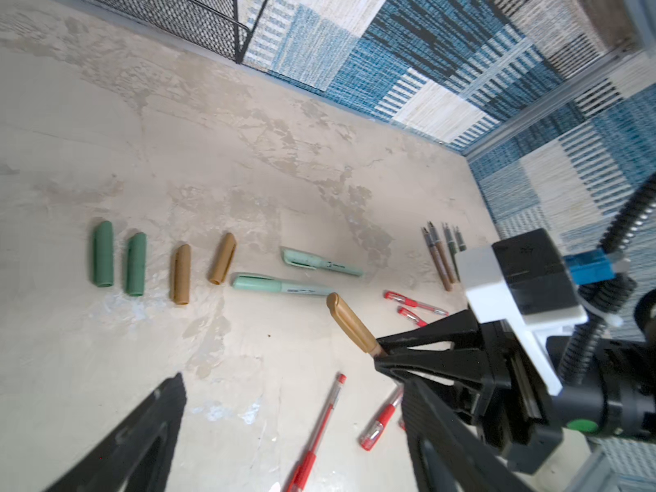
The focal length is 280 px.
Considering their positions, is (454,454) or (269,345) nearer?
(454,454)

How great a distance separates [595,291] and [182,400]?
0.691 ft

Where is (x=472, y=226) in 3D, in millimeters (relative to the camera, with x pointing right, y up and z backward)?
(351, 48, -739)

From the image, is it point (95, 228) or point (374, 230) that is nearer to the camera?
point (95, 228)

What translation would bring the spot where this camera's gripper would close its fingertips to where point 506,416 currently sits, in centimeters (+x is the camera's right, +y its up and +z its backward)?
(12.7, -5.4, -10.4)

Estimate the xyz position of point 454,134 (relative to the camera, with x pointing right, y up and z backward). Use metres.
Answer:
(0.349, 0.296, -0.825)

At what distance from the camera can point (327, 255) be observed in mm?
406

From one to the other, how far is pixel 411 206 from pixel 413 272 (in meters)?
0.144

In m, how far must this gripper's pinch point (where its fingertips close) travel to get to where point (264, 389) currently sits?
0.220

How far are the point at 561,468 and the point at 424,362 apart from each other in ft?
1.896

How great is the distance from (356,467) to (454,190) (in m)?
0.634

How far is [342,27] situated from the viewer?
47.0 cm

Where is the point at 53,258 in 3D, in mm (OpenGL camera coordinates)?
(-238, -11, -209)

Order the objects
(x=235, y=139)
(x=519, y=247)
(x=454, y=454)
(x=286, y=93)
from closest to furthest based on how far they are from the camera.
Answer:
(x=454, y=454), (x=519, y=247), (x=235, y=139), (x=286, y=93)

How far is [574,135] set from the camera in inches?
29.48

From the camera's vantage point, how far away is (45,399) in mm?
183

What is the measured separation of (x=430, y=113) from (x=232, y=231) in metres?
0.616

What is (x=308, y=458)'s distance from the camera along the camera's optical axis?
0.931ft

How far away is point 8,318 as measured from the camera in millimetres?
182

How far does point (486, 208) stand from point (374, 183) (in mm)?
461

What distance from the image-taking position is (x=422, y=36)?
532 mm

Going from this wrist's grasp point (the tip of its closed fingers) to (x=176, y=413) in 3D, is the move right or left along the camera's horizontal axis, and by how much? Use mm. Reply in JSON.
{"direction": "left", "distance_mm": 37}

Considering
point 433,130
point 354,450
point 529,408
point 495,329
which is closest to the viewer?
point 529,408

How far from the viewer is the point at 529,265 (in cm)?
15.0

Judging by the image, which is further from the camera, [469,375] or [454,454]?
[469,375]

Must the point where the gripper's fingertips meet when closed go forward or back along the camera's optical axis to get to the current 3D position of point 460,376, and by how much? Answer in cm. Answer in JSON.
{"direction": "forward", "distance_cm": 10.5}

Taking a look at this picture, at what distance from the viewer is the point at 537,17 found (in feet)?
1.859
